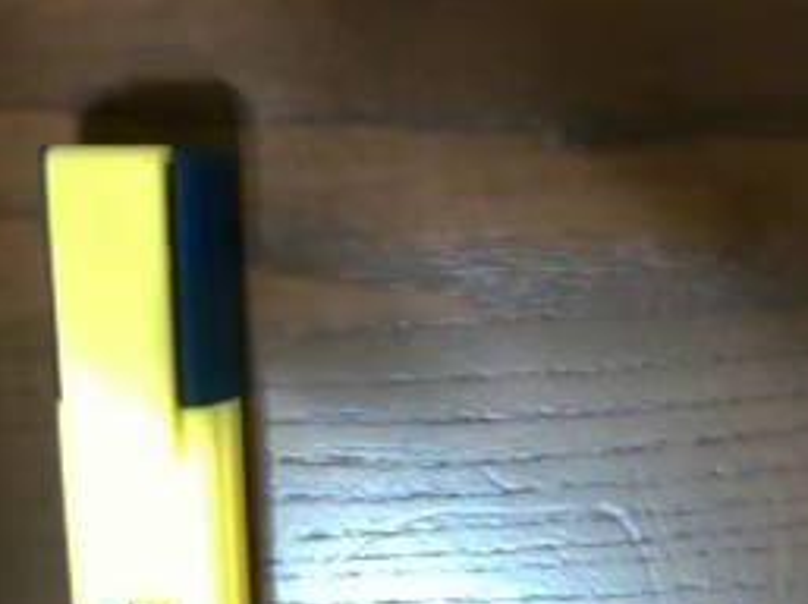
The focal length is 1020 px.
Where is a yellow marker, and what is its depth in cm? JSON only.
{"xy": [143, 199], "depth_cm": 12.5}
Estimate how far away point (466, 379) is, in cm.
13.8
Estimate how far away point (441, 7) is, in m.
0.13
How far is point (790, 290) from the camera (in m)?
0.13
